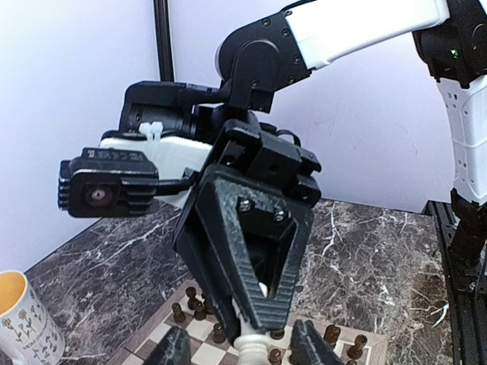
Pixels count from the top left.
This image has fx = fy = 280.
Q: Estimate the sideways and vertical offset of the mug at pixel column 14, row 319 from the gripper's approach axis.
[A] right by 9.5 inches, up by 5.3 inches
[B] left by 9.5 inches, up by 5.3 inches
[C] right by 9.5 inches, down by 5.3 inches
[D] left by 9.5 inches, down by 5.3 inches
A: D
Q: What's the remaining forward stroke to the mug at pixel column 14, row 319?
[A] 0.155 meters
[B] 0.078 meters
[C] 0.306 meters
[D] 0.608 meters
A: B
